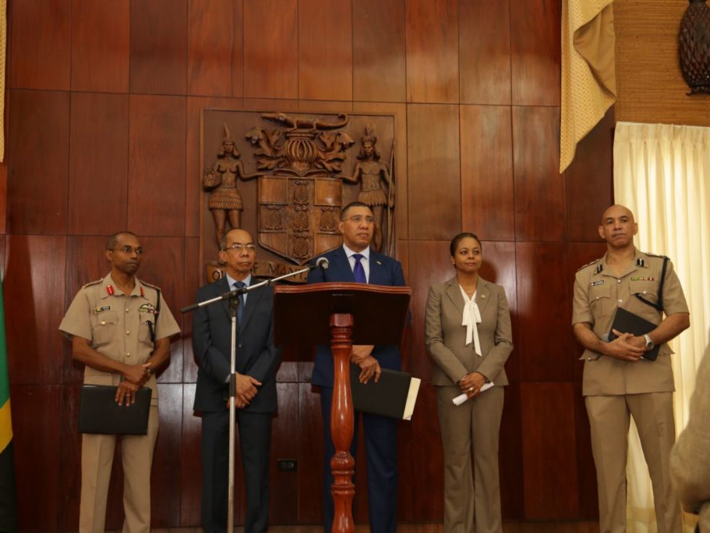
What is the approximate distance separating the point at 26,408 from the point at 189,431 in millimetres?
1074

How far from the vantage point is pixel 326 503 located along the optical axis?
4.51m

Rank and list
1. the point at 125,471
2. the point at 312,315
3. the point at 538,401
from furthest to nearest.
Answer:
the point at 538,401 > the point at 125,471 > the point at 312,315

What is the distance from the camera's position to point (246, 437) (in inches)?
190

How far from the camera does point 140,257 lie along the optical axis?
206 inches

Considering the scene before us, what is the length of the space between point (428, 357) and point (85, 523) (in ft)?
8.02

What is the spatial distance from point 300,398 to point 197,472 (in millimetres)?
836

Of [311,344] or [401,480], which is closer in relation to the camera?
[311,344]

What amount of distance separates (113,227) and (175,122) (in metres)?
0.86

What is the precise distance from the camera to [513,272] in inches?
233

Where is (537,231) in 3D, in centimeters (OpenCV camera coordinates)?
(133, -26, 596)

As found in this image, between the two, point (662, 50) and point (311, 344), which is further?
point (662, 50)

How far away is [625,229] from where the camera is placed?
16.5ft

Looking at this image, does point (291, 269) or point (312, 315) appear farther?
point (291, 269)

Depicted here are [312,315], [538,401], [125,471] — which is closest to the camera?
[312,315]

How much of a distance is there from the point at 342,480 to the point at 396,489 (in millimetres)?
1433

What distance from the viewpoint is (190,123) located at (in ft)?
18.9

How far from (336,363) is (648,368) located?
7.67 ft

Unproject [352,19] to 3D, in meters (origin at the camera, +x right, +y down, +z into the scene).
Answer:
(-0.02, -1.80, 6.00)

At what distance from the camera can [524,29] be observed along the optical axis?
614 centimetres

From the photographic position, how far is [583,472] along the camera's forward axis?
226 inches

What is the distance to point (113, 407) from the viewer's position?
481 centimetres

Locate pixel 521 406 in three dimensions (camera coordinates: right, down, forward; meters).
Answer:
(1.18, 0.99, 5.78)
